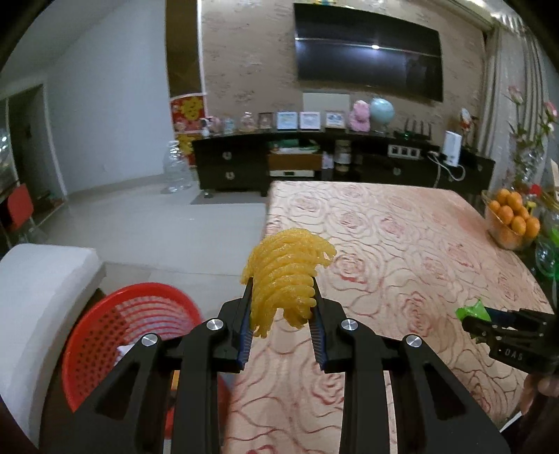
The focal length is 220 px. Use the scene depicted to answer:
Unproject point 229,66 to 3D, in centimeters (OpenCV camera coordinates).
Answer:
(-40.2, -131.8, 131.2)

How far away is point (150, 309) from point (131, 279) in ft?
2.742

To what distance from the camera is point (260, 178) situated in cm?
140.9

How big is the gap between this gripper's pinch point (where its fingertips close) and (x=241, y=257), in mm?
871

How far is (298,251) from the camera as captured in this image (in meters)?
0.106

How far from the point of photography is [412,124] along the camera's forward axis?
1.300m

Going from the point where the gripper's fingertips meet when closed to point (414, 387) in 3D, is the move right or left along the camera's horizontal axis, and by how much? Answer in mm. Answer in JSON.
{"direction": "right", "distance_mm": 40}

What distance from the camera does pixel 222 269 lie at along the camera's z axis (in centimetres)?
92.3

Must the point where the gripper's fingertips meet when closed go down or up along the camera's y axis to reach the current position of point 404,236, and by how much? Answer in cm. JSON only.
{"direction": "up", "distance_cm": 2.7}

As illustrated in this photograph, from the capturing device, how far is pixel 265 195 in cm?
147.7

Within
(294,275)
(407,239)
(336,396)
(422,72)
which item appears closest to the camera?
(294,275)

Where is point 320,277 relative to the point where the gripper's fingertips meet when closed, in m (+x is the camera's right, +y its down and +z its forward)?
(0.063, 0.034, 0.192)

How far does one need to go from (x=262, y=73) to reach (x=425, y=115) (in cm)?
140.1

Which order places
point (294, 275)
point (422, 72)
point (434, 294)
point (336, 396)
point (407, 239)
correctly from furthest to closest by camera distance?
1. point (422, 72)
2. point (407, 239)
3. point (434, 294)
4. point (336, 396)
5. point (294, 275)

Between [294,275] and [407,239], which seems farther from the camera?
[407,239]

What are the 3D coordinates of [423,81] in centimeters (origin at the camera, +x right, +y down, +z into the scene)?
(114.7, -120.4, 111.5)

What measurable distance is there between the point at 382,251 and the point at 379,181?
1071 millimetres

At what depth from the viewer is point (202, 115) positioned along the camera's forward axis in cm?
152.9

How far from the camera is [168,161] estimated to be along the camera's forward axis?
1.563 m

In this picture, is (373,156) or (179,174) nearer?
(373,156)

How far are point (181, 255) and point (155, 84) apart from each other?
1.609 metres

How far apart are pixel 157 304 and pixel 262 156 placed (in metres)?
1.234

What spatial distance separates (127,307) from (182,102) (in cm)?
183.1

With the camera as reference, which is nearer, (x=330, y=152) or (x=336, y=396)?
(x=336, y=396)

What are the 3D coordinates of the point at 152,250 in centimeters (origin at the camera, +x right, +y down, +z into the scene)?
(-70.0, 10.1, 104.3)

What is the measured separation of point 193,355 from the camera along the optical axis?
58mm

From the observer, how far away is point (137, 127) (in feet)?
5.251
